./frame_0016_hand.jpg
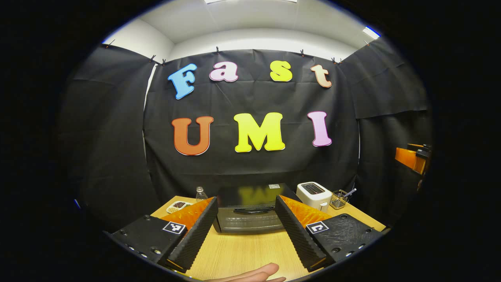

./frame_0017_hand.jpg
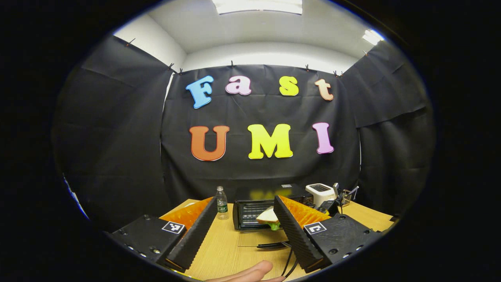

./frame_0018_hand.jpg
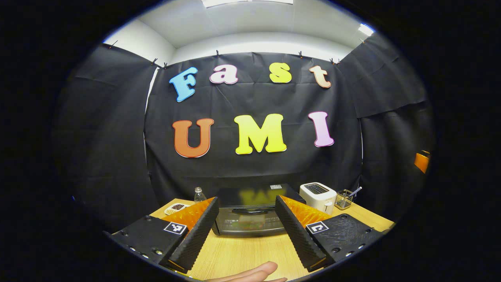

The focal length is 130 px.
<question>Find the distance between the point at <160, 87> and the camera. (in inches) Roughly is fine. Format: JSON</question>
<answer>{"value_in": 30}</answer>
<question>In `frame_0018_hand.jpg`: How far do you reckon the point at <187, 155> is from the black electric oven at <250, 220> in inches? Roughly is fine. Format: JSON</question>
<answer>{"value_in": 25}</answer>
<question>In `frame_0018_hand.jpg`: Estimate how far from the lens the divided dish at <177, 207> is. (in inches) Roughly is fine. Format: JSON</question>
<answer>{"value_in": 20}</answer>
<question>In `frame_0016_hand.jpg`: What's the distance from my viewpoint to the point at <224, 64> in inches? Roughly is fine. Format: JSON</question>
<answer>{"value_in": 33}</answer>
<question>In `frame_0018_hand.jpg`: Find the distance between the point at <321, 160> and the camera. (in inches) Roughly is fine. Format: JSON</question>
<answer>{"value_in": 30}</answer>
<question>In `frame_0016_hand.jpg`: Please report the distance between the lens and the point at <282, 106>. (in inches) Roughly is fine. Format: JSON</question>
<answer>{"value_in": 33}</answer>
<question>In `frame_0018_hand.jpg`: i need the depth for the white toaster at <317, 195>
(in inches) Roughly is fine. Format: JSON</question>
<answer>{"value_in": 16}</answer>
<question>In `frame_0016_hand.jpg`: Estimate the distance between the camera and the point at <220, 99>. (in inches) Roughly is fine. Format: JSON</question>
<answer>{"value_in": 32}</answer>
